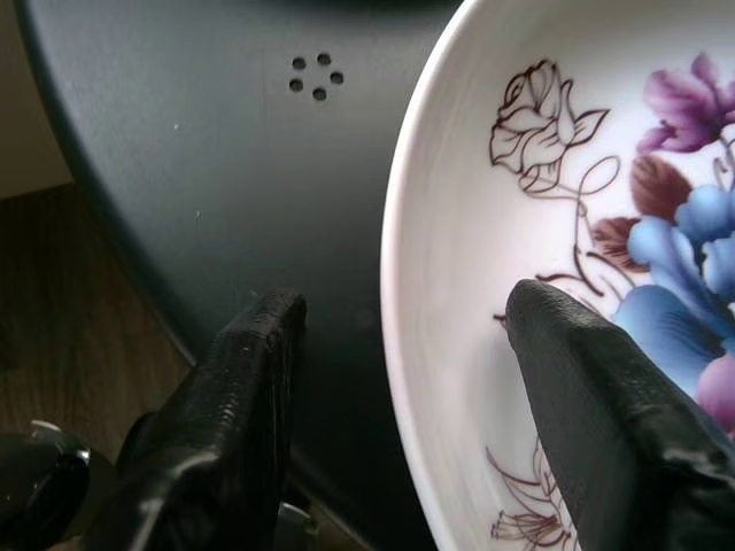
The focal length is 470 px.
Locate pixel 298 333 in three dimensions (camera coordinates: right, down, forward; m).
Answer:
(-0.015, 0.014, 0.106)

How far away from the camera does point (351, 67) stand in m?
0.13

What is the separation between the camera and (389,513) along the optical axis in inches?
4.18

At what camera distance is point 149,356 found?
738 mm

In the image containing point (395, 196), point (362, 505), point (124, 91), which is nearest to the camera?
point (395, 196)

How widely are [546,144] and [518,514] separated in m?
0.09

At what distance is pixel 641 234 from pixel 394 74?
3.15 inches

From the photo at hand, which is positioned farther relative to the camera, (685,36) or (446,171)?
(685,36)

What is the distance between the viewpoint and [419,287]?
96mm

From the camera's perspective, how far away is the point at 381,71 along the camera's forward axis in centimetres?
13.4

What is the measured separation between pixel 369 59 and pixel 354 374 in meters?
0.09

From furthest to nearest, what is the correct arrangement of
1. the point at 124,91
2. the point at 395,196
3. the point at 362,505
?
the point at 124,91 > the point at 362,505 > the point at 395,196

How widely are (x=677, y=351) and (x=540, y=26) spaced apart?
0.09 m

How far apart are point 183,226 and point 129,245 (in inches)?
0.59

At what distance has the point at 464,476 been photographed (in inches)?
3.60

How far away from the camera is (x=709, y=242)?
0.12 m

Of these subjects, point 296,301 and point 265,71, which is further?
point 265,71

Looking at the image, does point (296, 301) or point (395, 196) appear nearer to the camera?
point (395, 196)

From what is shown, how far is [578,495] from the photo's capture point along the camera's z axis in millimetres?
77

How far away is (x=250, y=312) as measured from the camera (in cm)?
9.6

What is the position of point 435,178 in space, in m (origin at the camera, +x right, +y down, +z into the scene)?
(0.015, -0.020, 0.100)

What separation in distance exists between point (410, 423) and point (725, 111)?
4.95 inches

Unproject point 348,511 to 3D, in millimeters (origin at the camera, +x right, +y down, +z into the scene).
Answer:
(-4, 55, 106)
